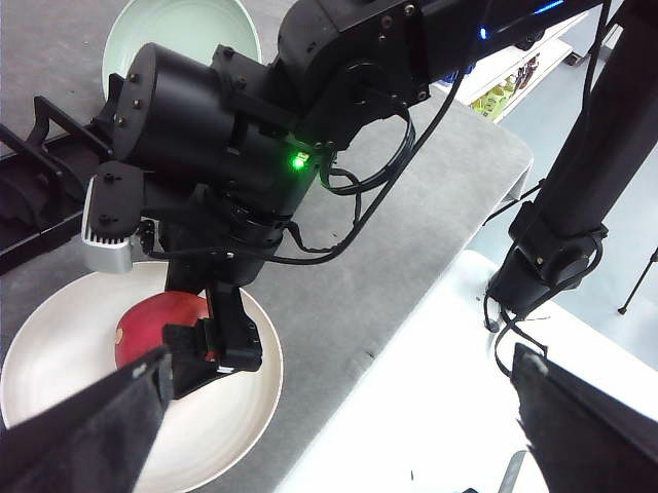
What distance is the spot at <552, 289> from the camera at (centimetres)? About 50.2 cm from the camera.
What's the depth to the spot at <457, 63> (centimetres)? Roughly 23.9 cm from the viewpoint.
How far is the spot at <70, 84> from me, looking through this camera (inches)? Its depth is about 23.5 in.
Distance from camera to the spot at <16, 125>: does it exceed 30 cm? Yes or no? yes
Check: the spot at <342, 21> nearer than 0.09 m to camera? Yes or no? no
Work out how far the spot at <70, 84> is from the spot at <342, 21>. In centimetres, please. Roughly 52.9 cm in a straight line.
